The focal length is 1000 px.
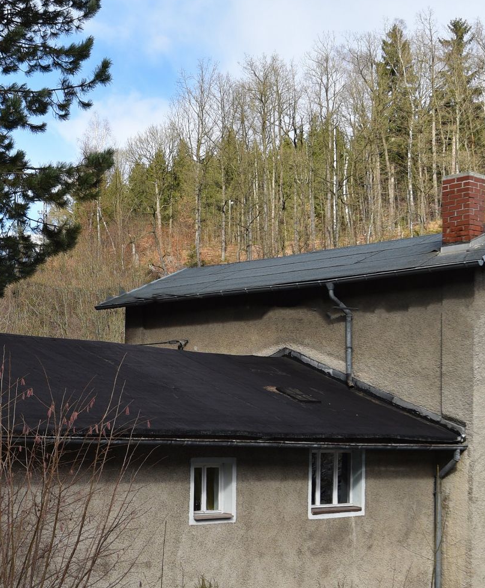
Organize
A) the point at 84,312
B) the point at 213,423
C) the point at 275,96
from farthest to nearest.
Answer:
the point at 275,96 → the point at 84,312 → the point at 213,423

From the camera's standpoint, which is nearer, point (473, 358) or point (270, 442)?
point (270, 442)

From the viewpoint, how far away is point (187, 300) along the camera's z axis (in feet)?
62.2

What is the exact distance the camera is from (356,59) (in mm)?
51341

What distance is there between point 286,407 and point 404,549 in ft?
10.00

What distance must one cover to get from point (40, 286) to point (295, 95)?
1674 cm

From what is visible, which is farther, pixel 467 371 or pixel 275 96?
pixel 275 96

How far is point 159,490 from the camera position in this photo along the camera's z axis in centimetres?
1193

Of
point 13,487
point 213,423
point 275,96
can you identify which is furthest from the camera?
point 275,96

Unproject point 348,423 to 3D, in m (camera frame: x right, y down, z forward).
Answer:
(1.50, 1.85, 14.34)

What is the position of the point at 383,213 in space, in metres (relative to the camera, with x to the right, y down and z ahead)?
(6.87, -3.93, 49.63)

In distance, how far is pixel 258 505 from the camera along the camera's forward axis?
13111 mm

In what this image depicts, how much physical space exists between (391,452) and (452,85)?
3890cm

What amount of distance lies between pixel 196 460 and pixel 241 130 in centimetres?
3755

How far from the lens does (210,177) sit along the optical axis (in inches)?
1933

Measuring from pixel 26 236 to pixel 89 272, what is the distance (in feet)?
88.8

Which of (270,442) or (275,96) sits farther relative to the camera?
(275,96)

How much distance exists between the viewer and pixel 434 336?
52.5 ft

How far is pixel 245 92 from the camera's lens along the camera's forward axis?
48.3 m

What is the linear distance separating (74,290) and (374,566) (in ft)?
90.2

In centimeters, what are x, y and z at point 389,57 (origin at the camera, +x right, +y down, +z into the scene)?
(750, -1215, 5203)

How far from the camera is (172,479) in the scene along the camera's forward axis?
12068mm

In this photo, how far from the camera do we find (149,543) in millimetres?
11765
